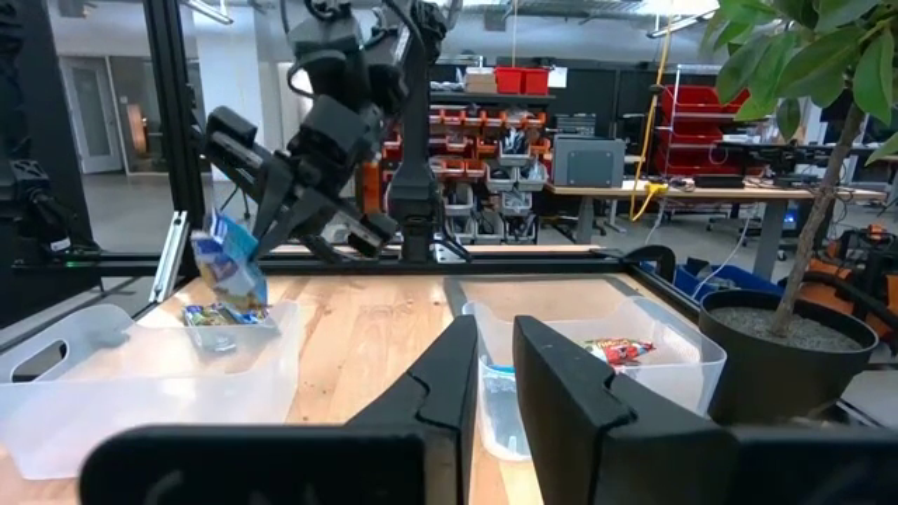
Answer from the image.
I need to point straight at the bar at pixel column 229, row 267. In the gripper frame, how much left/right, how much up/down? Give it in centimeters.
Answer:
left by 18.4 centimetres, down by 7.8 centimetres
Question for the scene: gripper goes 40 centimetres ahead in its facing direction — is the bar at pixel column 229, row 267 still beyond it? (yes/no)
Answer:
no
